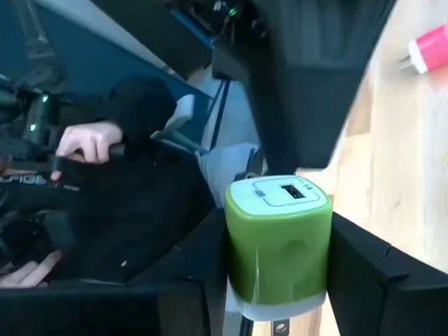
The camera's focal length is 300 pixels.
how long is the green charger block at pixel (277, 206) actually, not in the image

Around 4.3 cm.

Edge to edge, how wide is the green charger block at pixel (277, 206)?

Around 2.7 cm.

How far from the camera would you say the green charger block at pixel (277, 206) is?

Around 8.3 cm.

